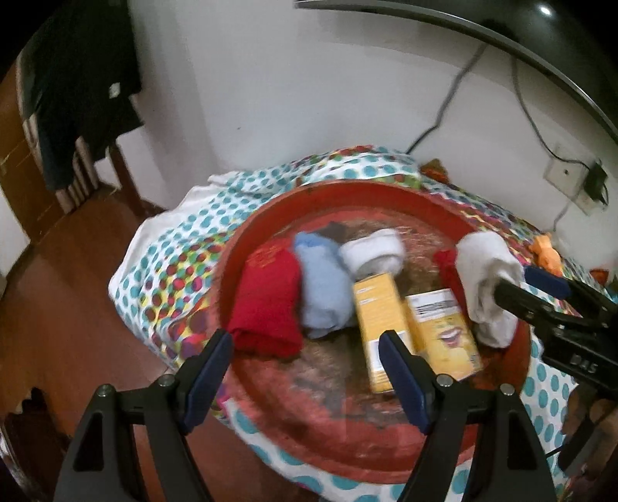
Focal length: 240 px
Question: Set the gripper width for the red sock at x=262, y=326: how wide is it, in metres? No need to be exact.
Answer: Around 0.05 m.

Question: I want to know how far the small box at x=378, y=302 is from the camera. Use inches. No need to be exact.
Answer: Around 7 in.

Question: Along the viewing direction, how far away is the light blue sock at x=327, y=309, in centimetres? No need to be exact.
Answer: Around 17 cm.

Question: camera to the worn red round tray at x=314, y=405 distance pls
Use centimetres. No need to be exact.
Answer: Around 16 cm.

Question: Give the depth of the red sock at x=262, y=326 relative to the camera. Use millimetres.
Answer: Around 154 mm.

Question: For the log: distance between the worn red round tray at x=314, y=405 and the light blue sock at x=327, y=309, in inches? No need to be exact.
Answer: Around 3 in.

